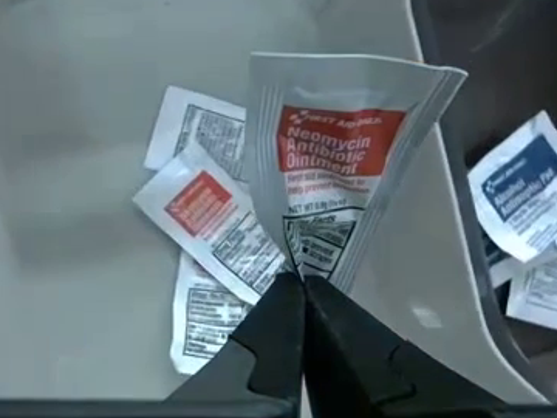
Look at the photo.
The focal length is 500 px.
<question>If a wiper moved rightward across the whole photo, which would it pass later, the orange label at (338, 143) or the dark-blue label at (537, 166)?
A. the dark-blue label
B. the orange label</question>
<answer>A.</answer>
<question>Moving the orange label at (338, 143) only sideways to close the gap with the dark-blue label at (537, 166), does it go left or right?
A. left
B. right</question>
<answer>B.</answer>
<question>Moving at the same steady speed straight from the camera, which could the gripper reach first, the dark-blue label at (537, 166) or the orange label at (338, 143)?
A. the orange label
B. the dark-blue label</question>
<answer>A.</answer>
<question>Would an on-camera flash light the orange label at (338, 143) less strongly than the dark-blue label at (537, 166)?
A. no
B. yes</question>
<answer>A.</answer>
